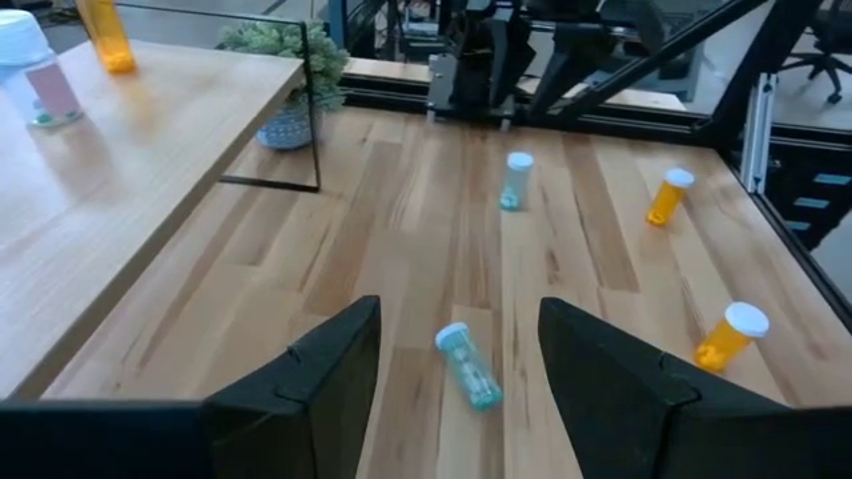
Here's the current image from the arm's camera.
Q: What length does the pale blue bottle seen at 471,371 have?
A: Around 0.066 m.
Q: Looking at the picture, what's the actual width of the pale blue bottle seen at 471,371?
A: Around 0.024 m.
